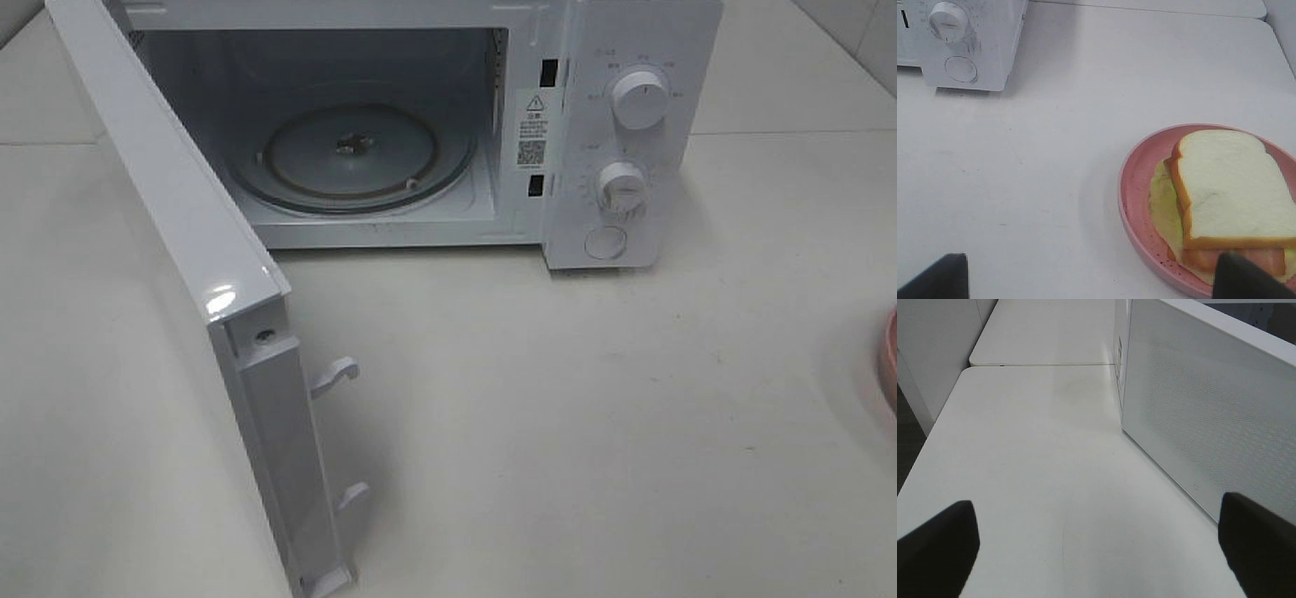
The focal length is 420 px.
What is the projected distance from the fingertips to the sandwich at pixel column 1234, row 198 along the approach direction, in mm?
About 253 millimetres
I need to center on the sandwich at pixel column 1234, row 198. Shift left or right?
Right
